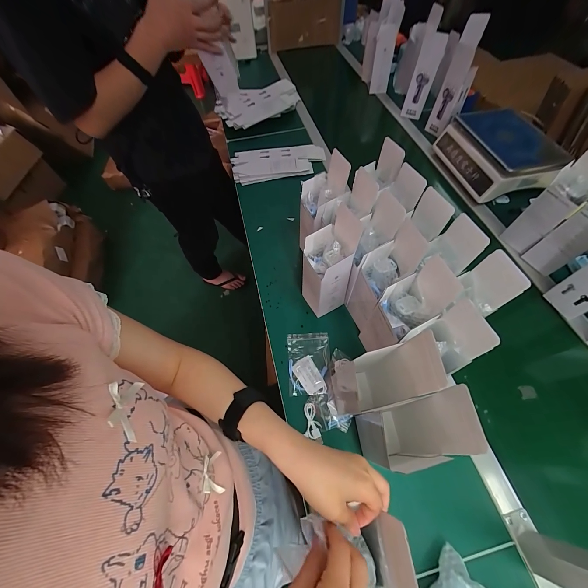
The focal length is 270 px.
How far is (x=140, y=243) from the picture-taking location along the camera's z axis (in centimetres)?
184.0

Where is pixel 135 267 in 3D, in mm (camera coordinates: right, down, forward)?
(-1100, -187, 1861)

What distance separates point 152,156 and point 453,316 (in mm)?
919

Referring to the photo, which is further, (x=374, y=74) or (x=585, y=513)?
(x=374, y=74)

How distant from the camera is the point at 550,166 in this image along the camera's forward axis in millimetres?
657

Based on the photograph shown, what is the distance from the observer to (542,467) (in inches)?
28.13

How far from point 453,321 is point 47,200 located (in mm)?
1927

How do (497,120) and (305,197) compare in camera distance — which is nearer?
(305,197)

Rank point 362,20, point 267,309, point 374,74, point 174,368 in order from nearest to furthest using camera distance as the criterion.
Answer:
1. point 174,368
2. point 267,309
3. point 374,74
4. point 362,20

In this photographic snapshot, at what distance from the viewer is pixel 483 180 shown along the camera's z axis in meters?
0.721

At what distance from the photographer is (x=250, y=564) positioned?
1.140ft

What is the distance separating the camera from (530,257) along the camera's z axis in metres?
0.644

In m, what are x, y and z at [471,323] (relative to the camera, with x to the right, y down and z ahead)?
(0.235, 0.038, 0.353)

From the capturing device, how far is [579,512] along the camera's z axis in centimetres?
64.6

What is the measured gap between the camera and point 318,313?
60.1cm

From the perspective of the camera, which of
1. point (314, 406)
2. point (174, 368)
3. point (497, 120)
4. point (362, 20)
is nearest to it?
point (174, 368)

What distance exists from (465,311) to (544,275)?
0.464 metres

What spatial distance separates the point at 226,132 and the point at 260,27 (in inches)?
23.16

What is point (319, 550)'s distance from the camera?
0.251 metres

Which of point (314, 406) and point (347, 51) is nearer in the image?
point (314, 406)

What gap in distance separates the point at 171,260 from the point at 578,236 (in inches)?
74.21

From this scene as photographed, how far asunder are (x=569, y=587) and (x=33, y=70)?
3.846 ft

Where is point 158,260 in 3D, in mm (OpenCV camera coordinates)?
(-921, -224, 1814)
